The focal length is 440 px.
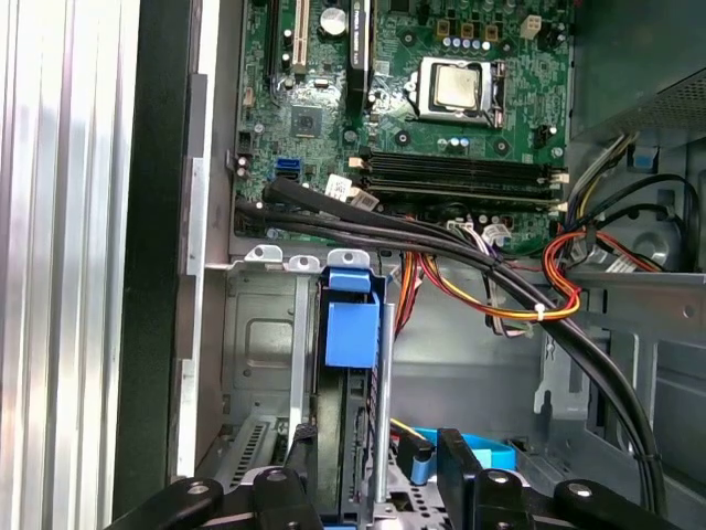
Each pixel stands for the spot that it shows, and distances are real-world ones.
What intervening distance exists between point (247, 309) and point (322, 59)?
0.628ft

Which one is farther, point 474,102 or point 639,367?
point 474,102

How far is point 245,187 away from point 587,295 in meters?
0.25

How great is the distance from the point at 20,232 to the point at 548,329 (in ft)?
1.23

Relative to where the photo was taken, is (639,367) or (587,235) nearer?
(639,367)

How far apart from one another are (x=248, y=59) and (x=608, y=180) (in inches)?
11.29

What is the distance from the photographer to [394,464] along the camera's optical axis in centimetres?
27.4

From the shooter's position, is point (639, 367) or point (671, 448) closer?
point (671, 448)

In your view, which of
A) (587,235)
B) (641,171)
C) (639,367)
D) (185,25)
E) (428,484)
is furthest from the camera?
(641,171)

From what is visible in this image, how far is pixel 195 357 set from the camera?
16.4 centimetres

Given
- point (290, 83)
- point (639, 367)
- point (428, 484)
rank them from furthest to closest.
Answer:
point (290, 83)
point (428, 484)
point (639, 367)

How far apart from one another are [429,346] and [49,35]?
14.57 inches

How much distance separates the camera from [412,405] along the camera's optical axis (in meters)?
0.34

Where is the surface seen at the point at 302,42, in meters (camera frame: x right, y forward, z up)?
(-0.035, 0.302, 0.159)

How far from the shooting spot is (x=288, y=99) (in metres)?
0.31

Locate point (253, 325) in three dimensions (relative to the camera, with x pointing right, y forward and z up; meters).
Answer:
(-0.075, 0.325, -0.041)

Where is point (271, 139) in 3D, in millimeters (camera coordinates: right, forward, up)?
(-59, 313, 94)

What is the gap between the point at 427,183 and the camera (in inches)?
12.44

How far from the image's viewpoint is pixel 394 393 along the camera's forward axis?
33.5 centimetres

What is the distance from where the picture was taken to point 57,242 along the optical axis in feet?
1.06

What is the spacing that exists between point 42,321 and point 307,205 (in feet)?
0.76

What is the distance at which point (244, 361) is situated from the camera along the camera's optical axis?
1.064ft

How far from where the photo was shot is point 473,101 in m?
0.32
